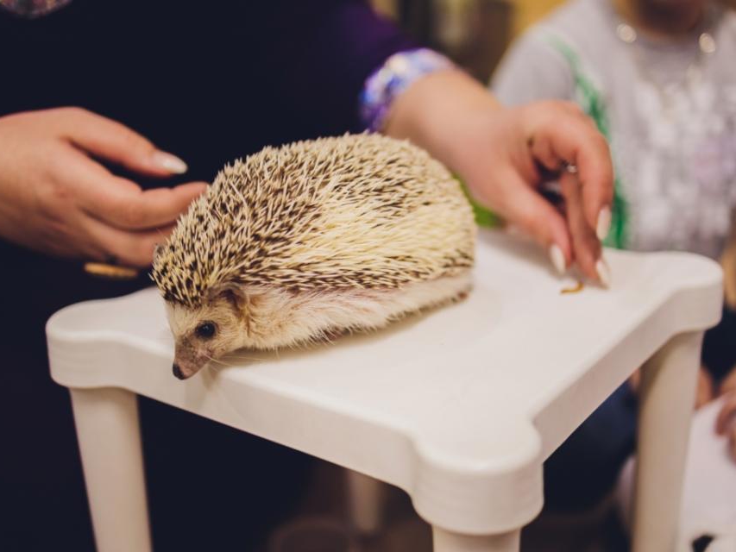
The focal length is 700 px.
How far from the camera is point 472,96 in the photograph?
2.49 feet

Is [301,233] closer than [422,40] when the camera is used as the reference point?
Yes

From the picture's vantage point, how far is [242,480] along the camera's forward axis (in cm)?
104

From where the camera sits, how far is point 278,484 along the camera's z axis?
1114 millimetres

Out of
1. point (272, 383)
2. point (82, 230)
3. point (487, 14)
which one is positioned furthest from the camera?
point (487, 14)

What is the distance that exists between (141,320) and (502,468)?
0.99 feet

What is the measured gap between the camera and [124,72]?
2.12 ft

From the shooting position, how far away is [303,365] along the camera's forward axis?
475 millimetres

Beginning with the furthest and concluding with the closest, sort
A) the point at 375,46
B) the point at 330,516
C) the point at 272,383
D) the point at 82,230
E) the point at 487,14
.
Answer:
the point at 487,14 > the point at 330,516 > the point at 375,46 > the point at 82,230 > the point at 272,383

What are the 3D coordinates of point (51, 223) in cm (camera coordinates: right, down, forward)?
(-25, -4, 55)

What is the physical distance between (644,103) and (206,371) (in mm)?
853

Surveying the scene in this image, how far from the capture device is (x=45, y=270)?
0.65m

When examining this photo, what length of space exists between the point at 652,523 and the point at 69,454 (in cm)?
56

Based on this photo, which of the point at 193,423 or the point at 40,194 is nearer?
the point at 40,194

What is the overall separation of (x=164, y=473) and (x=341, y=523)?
342 mm

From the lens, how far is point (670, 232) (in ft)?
3.50

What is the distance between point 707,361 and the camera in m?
0.91

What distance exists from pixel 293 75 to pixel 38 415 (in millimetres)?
463

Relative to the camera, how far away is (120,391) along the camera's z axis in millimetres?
530

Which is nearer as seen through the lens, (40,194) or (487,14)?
(40,194)

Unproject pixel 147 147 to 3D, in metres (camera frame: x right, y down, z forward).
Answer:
(-0.17, -0.10, 0.54)

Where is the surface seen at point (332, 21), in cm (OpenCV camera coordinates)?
(-4, -30, 83)

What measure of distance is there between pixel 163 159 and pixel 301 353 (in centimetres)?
19
